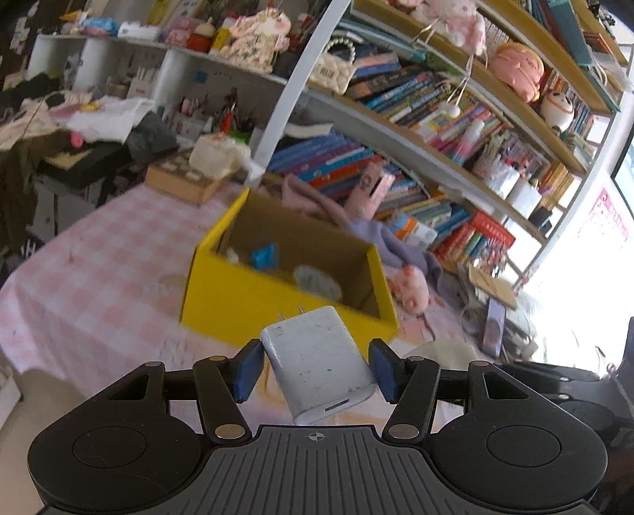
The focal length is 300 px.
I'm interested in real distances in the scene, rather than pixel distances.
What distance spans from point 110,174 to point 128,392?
714 mm

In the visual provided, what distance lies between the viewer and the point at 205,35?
572mm

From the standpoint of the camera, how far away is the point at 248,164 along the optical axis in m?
0.552

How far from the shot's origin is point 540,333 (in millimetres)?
1080

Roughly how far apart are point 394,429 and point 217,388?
5.0 cm

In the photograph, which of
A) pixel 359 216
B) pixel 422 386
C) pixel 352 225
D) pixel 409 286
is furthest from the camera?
pixel 359 216

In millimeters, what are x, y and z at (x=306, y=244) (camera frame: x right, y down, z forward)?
(-21, -49, 493)

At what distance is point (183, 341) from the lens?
31.3cm

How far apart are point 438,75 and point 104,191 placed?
3.255ft

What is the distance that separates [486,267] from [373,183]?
1.609 feet

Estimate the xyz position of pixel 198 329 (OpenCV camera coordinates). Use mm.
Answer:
(-143, 66, 328)

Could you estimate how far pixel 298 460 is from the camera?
0.051 metres

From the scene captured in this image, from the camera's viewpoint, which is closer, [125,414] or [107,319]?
[125,414]

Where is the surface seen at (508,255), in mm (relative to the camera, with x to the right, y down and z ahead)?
(716, -68, 950)

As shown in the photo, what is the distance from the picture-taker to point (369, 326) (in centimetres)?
31.6

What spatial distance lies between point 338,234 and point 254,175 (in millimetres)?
234

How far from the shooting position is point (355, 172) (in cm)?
80.3

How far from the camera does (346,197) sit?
0.839m

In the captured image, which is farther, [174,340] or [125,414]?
[174,340]

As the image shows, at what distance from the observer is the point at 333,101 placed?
0.730 metres

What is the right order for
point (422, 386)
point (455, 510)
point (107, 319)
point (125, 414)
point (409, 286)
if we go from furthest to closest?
point (409, 286), point (107, 319), point (422, 386), point (125, 414), point (455, 510)

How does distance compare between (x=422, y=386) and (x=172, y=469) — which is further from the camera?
(x=422, y=386)

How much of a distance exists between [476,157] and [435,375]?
2.913ft
